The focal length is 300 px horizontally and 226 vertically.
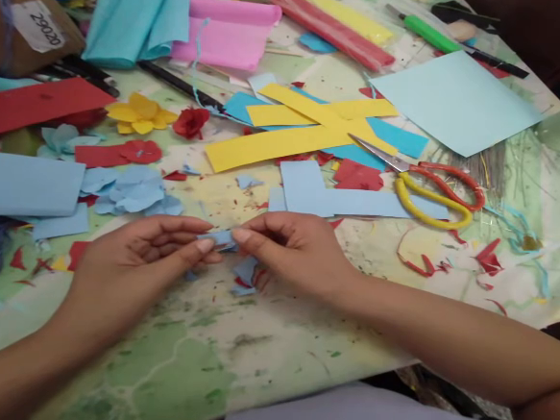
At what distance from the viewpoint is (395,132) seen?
373 millimetres

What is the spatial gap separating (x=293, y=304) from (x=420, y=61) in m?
0.518

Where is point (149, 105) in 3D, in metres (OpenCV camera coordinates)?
(-0.141, -0.153, 0.332)

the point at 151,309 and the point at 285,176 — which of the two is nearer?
the point at 151,309

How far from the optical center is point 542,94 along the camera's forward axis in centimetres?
44.1

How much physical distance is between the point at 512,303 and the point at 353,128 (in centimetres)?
31.3

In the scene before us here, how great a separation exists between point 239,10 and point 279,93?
164 millimetres

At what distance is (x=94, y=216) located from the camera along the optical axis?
318 mm

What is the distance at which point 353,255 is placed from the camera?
1.030 ft

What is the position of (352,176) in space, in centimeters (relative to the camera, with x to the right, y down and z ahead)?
(8.7, -5.4, 34.4)

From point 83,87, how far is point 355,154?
0.326 m

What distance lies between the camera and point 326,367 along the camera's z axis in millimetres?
280

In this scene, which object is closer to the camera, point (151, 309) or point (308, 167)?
point (151, 309)

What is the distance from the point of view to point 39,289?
0.295 metres

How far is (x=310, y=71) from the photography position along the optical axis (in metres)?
0.416

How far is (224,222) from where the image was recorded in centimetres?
32.2

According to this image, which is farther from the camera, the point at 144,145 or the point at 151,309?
the point at 144,145

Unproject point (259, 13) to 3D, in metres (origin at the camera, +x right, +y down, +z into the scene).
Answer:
(-0.028, -0.354, 0.369)

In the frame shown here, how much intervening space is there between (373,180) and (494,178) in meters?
0.174

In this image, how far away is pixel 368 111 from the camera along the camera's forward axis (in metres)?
0.383

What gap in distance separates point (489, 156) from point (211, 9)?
0.471 metres
